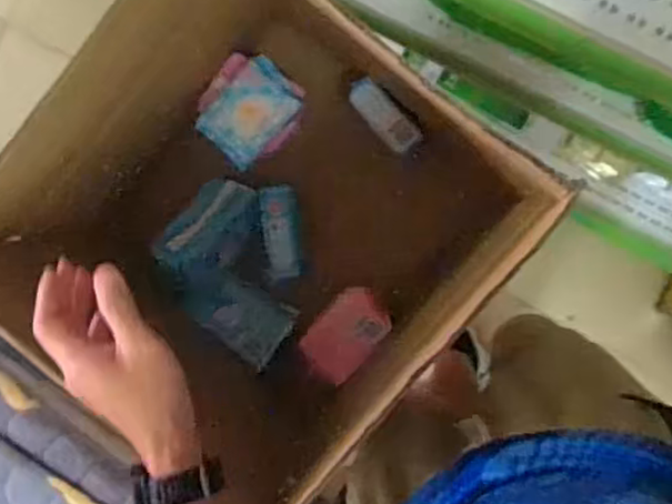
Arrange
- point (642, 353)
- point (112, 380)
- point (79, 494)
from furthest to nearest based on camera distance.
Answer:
point (642, 353) > point (79, 494) > point (112, 380)

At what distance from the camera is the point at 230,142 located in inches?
36.05

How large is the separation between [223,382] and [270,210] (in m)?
0.24

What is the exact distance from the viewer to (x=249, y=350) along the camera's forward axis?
998 mm

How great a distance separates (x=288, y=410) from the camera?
39.52 inches

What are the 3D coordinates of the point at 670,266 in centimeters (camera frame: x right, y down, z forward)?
(58.3, 2.5, 133.4)

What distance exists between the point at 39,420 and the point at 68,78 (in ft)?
2.09

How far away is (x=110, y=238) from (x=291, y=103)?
0.924ft

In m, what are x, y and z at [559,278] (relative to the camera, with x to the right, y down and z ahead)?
(0.442, 0.051, 1.502)

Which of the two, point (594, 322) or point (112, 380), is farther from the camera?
point (594, 322)

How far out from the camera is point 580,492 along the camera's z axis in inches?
18.57

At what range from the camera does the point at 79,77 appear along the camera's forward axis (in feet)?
2.03

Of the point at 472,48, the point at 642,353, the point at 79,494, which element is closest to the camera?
the point at 472,48

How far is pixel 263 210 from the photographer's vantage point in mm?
970

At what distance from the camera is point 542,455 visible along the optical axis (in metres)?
0.58

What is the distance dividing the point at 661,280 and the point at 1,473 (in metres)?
1.22

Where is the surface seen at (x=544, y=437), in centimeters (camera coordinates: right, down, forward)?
(16.5, 14.9, 60.4)

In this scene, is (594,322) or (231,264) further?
(594,322)

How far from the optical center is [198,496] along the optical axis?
0.49 meters

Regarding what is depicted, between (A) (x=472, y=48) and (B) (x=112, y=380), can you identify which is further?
(A) (x=472, y=48)

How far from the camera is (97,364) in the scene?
48.6 cm

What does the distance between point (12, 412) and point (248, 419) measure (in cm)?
36.9

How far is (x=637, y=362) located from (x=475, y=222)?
22.32 inches
